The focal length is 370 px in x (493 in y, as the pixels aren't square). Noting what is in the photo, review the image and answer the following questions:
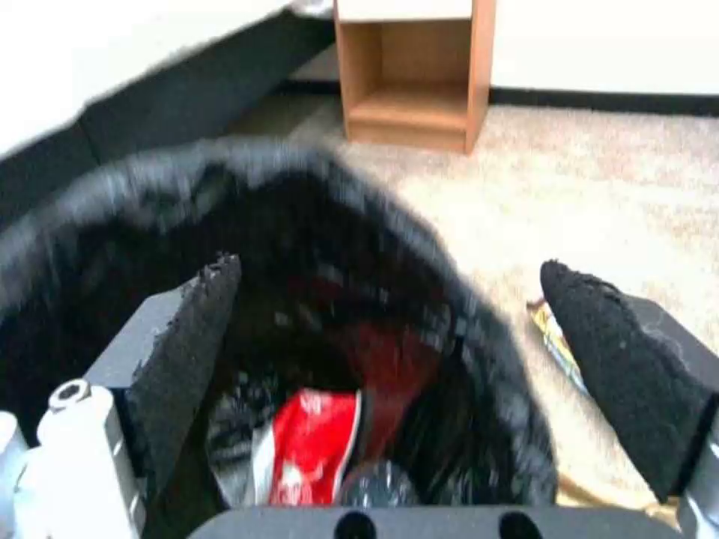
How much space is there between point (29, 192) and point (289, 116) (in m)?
0.96

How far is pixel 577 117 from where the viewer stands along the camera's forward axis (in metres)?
1.12

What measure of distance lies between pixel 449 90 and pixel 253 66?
0.63 metres

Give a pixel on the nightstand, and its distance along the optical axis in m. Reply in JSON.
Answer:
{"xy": [415, 75], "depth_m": 1.282}

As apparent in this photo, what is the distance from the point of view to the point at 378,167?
3.434ft

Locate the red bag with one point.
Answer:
(314, 448)

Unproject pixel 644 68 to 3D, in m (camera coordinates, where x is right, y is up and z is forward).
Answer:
(0.815, 0.437, 1.039)

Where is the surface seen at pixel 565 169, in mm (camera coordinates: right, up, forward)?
(531, 197, 940)

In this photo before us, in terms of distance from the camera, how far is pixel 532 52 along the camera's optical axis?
3.745ft

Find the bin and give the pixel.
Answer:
(112, 208)

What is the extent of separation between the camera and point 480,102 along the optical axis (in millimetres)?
1082

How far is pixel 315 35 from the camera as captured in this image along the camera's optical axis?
1.10 m

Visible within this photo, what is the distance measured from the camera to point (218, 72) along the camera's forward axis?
0.78m

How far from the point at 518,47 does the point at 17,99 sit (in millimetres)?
1223

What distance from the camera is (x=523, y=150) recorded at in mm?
1027

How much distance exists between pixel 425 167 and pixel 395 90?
0.33 m

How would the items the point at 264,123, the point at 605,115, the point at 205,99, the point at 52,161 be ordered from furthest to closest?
the point at 264,123
the point at 605,115
the point at 205,99
the point at 52,161

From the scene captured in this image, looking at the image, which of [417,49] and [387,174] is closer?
[387,174]

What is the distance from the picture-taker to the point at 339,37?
104.7 centimetres

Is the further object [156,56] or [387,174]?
[387,174]
